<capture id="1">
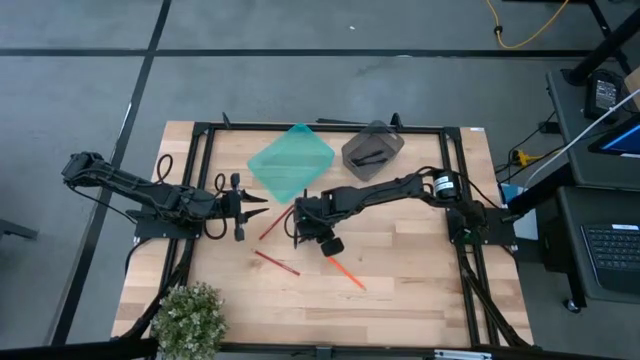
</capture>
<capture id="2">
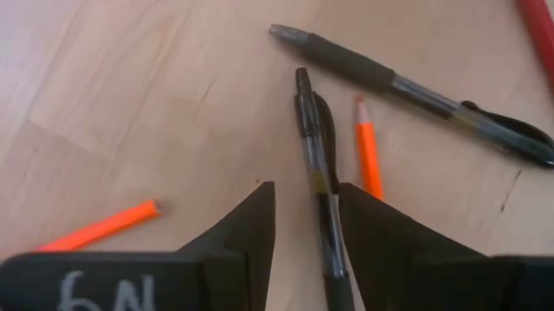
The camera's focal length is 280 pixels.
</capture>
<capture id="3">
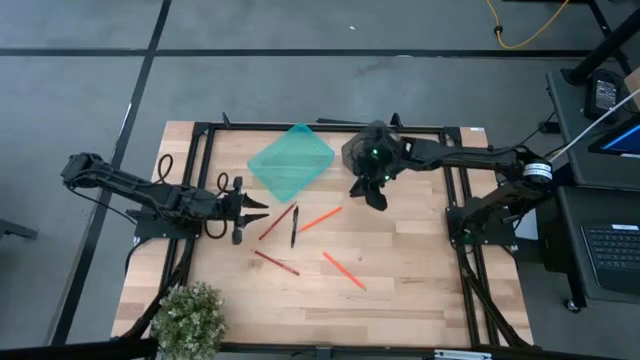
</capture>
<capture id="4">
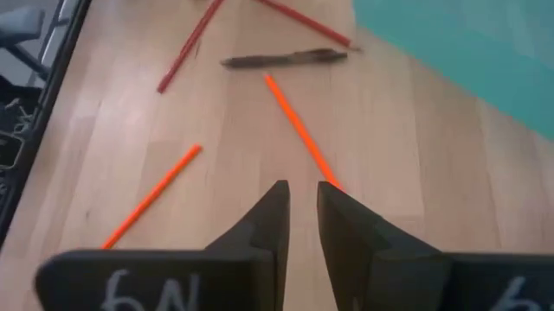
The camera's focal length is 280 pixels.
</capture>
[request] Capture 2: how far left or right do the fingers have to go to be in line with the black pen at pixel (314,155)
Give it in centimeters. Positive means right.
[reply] 0.5
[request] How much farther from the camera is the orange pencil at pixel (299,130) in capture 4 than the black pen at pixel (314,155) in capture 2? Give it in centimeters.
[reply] 15.3
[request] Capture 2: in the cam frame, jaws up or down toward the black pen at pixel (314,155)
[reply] up
